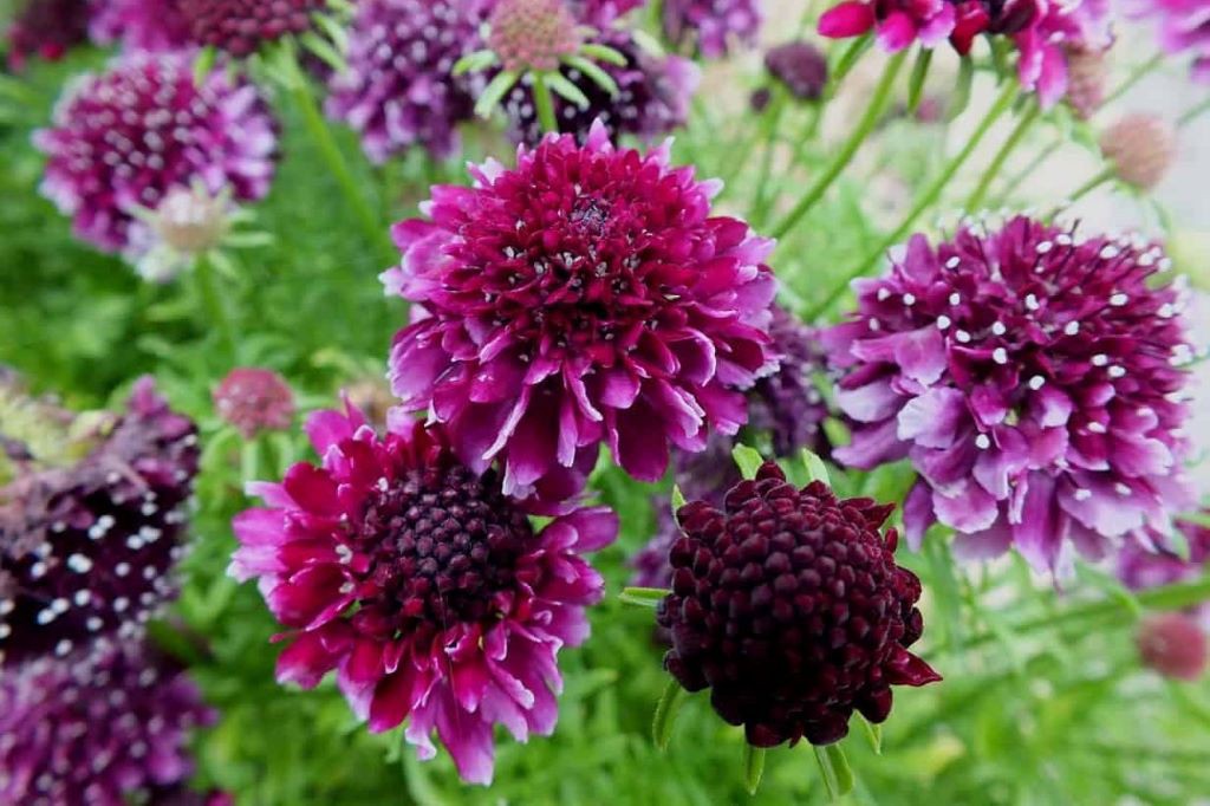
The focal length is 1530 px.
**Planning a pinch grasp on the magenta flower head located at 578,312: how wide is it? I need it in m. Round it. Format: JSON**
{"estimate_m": 0.05}

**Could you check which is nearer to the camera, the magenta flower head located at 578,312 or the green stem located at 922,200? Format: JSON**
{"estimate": "magenta flower head"}

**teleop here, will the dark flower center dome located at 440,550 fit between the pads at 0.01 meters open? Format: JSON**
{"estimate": false}

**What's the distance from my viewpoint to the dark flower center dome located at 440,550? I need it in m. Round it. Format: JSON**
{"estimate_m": 0.21}

